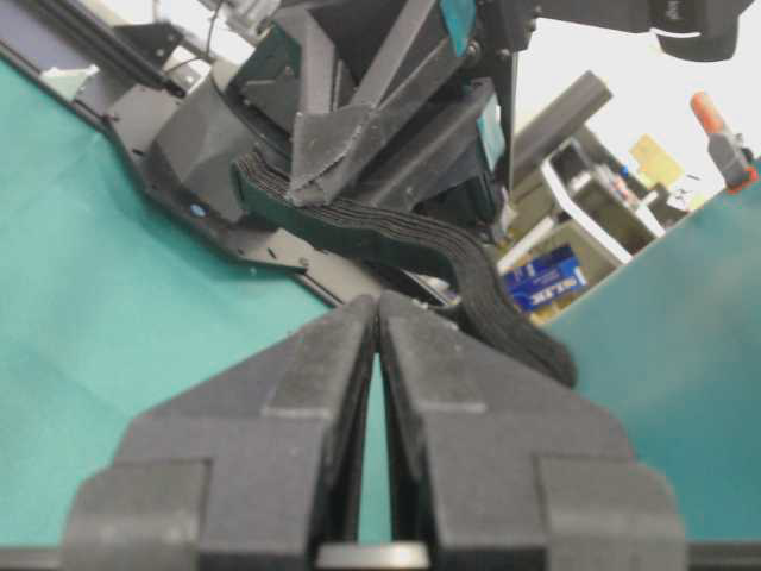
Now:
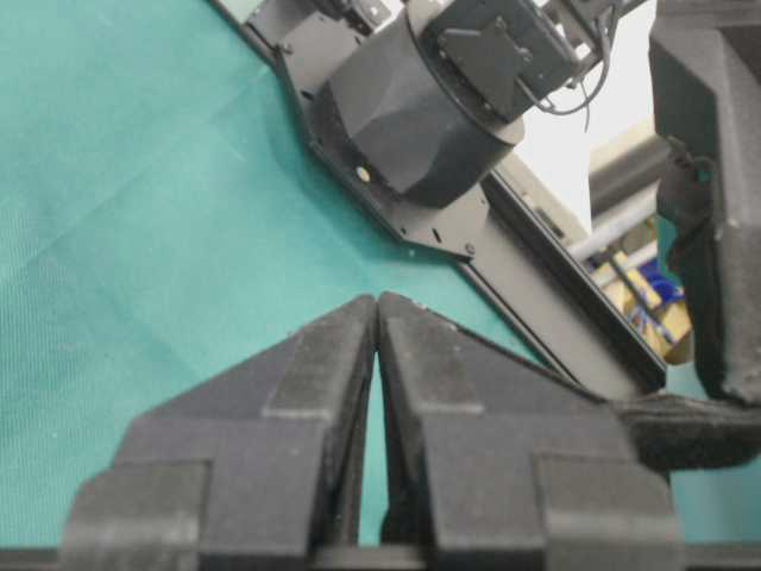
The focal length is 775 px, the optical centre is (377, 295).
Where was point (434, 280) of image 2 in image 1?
[278, 291]
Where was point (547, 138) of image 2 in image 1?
hidden
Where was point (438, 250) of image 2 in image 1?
[274, 265]
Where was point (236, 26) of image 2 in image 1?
[65, 103]
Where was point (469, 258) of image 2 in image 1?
[304, 270]
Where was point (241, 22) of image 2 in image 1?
[70, 99]
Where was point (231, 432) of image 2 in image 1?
on the gripper
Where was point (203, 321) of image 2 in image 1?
[74, 337]
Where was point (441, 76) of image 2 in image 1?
[248, 120]
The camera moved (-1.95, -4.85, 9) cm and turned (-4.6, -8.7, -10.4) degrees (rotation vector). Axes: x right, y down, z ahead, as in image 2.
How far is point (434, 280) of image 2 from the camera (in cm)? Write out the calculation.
Same point in image 1: (278, 291)
Lens distortion: small
With the camera's turn undone = (278, 291) rotated by (4.6, 8.7, 10.4) degrees = (403, 222)
Shift in y = 222 - 280 = -58 px
Pixels from centre = 222 - 295 = -73 px
Depth = (focal length * move down - pixels from centre * move ahead) / shift = (775 * (-4.85) - (-73) * 9) / (-58) = (-3758.75 - (-657)) / (-58) = -3101.75 / (-58) = 53.5 cm
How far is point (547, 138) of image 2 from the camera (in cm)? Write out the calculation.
Same point in image 1: hidden, so can't triangulate
Depth ~ 105.6 cm
